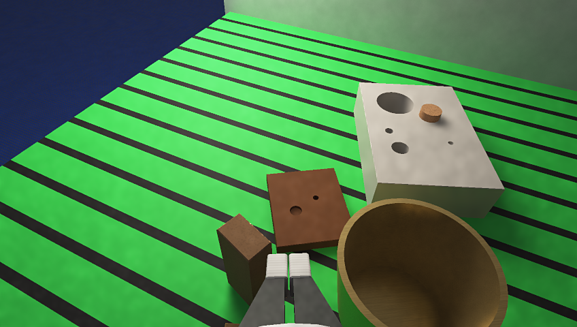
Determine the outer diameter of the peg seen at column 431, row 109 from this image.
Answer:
Around 2.3 centimetres.
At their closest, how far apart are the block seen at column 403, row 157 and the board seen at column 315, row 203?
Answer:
Around 2.4 centimetres.
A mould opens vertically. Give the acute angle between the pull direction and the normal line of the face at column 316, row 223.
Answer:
Around 0°.
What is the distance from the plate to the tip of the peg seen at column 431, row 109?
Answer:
Around 1.0 centimetres.
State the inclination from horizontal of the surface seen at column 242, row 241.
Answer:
Around 0°.
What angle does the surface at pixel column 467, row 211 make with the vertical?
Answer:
Around 0°.
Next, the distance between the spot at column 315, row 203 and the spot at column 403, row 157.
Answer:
Around 10.1 centimetres.
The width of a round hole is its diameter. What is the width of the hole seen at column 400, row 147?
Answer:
Around 1.8 centimetres.
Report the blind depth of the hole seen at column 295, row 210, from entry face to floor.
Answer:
Around 0.3 centimetres.
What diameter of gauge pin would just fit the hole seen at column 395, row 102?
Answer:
Around 4.4 centimetres.
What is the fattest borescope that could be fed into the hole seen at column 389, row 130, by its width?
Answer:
Around 0.9 centimetres.
